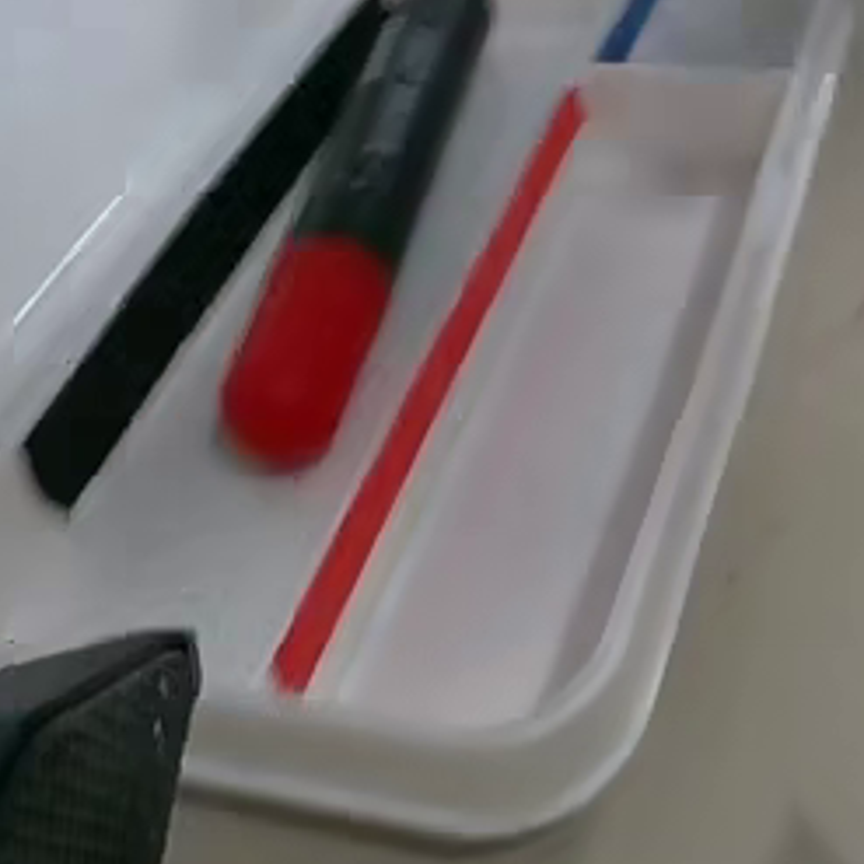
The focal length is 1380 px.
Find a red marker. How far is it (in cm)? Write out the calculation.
Position in the image: (330, 288)
Opposite edges: (312, 192), (412, 235)
Apparent size = √((412 - 312)² + (235 - 192)²) = 109 px
Physical size ≈ 1.5 cm
Depth = focal length × physical size / apparent size = 1380 × 1.5 / 109 = 19.0 cm
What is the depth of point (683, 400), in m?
0.191
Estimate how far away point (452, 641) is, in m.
0.168
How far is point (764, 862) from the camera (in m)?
0.145
